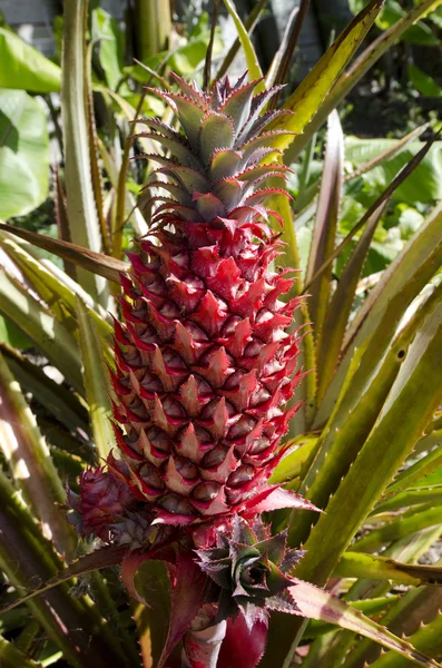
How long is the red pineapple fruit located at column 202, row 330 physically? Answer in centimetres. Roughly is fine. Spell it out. Twenty-six centimetres
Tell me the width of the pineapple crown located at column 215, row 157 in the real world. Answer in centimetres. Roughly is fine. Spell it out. Nine centimetres
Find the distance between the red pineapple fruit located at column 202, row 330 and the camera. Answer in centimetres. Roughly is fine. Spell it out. Fifty-one centimetres
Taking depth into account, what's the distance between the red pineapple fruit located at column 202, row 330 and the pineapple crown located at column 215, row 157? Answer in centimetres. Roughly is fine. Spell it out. Ten centimetres
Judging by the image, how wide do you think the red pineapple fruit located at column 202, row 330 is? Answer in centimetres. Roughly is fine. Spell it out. Eleven centimetres
